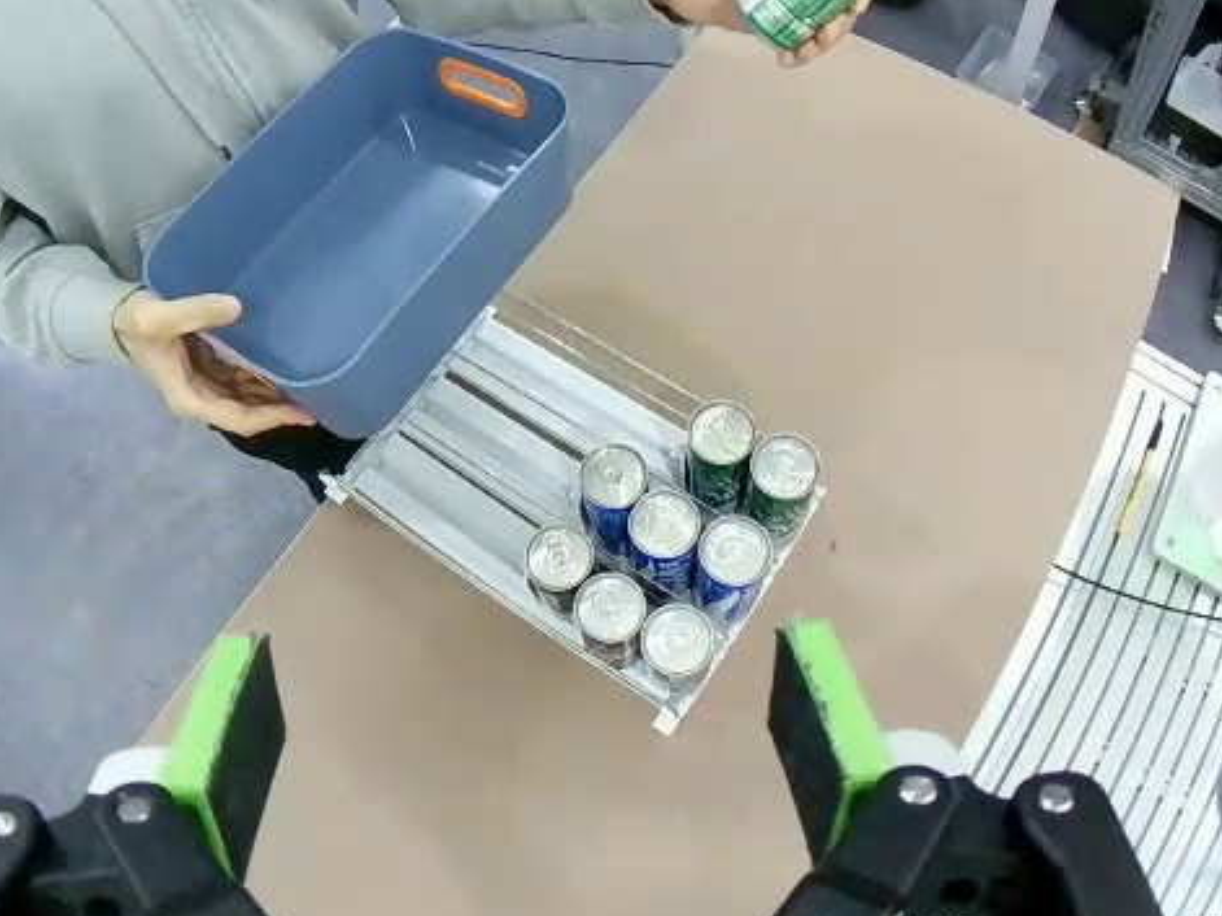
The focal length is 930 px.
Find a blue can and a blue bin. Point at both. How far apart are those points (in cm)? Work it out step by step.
Blue can: at (665, 522), depth ≈ 65.1 cm
Blue bin: at (377, 216), depth ≈ 72.0 cm
Difference across the image ≈ 31.3 cm
Depth difference = 72.0 − 65.1 = 6.9 cm
Total distance = √(difference across the image² + depth difference²) = √(31.3² + 6.9²) = 32.1 cm
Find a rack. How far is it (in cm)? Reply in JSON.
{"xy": [476, 465], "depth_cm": 84.1}
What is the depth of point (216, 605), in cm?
174.2
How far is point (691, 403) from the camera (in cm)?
84.5
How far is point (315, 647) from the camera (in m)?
0.788
